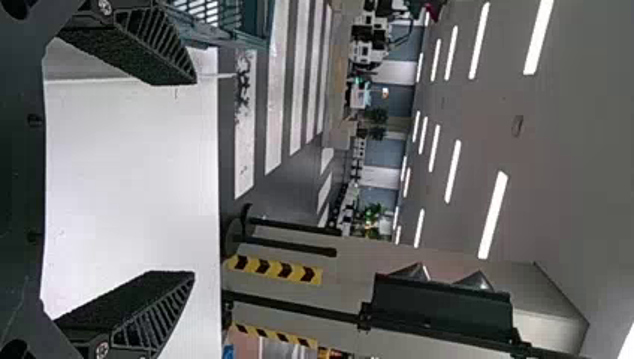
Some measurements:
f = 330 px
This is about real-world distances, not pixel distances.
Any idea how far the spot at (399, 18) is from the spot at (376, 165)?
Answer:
Approx. 6.52 m
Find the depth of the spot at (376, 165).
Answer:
Approx. 15.51 m
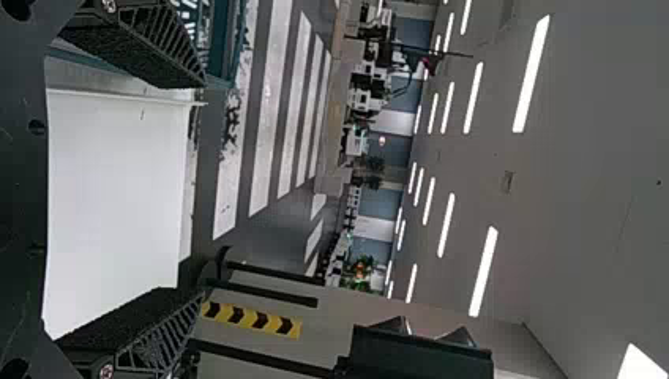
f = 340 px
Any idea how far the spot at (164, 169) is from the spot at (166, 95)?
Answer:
Approx. 0.14 m
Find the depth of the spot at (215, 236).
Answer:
Approx. 2.70 m
